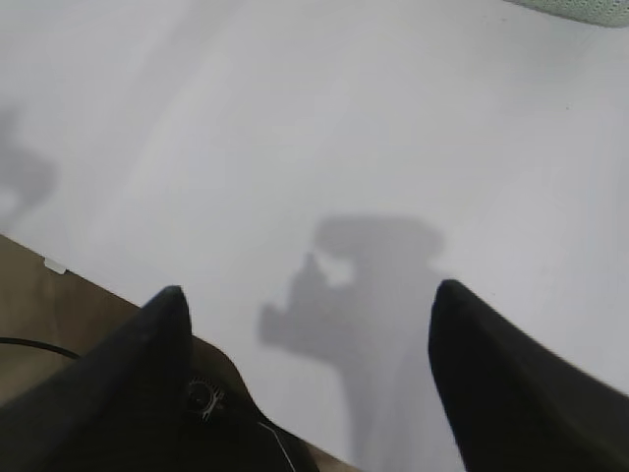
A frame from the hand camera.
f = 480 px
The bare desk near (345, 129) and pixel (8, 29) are 33.0 cm apart.
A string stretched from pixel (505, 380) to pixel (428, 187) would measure 27.8 cm.
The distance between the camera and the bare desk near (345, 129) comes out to 37.6 cm.
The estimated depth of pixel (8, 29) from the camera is 44.5 cm.
